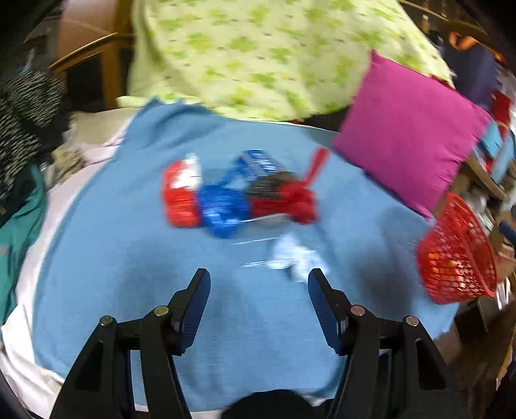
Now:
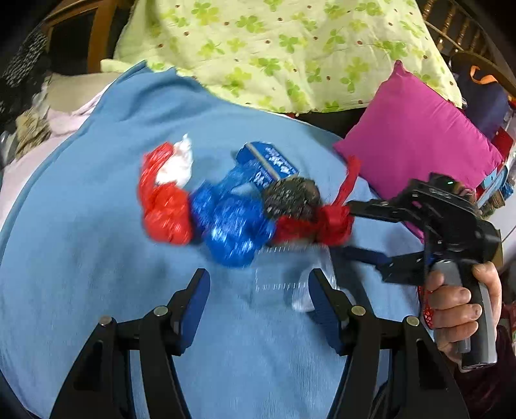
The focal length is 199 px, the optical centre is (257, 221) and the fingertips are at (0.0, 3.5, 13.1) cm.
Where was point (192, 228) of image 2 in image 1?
[199, 215]
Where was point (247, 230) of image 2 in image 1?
[232, 210]
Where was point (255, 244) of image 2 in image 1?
[239, 220]
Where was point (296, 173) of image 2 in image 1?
[281, 169]
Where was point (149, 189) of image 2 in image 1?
[168, 192]
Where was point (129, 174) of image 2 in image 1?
[154, 186]
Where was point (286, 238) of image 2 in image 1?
[265, 214]
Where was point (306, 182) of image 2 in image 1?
[282, 174]
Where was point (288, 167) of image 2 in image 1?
[275, 166]
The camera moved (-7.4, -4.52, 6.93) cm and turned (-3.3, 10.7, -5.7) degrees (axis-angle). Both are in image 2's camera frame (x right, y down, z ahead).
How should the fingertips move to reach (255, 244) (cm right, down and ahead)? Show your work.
Same point in image 1: (239, 220)
Lens distortion: small
Corrected for the turn = (239, 220) rotated by (3.3, -10.7, 5.7) degrees = (201, 205)
Parallax in x = 201 - 255 = -54 px
Pixels from centre = 201 - 257 = -56 px
Depth = (focal length × move right - pixels from centre × move ahead) / parallax = (199 × (-7.4) - (-56) × 6.93) / (-54) = (-1472.6 - (-388.08)) / (-54) = -1084.52 / (-54) = 20.1 cm
Right of the camera = (x - centre x) × depth / focal length = (255 - 257) × 20.1 / 199 = -0.2 cm
Down from the camera = (y - centre y) × depth / focal length = (244 - 221) × 20.1 / 199 = 2.3 cm
Offset = (right, down, depth) - fingertips = (-0.2, 2.3, 20.1) - (0.0, 3.5, 13.1) = (-0.2, -1.2, 7.0) cm
Between the fingers? no
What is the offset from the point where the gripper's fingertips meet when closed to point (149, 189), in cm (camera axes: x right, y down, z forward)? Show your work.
Same point in image 1: (168, 192)
Lens distortion: noticeable, but triangulation still works here
Corrected for the turn = (168, 192) rotated by (3.3, -10.7, 5.7) degrees = (122, 164)
Parallax in x = 122 - 149 = -27 px
Pixels from centre = 122 - 257 = -135 px
Depth = (focal length × move right - pixels from centre × move ahead) / parallax = (199 × (-7.4) - (-135) × 6.93) / (-27) = (-1472.6 - (-935.55)) / (-27) = -537.05 / (-27) = 19.9 cm
Right of the camera ≈ -12.3 cm
Down from the camera ≈ -3.6 cm
Offset = (right, down, depth) - fingertips = (-12.3, -3.6, 19.9) - (0.0, 3.5, 13.1) = (-12.3, -7.1, 6.8) cm
Between the fingers? no
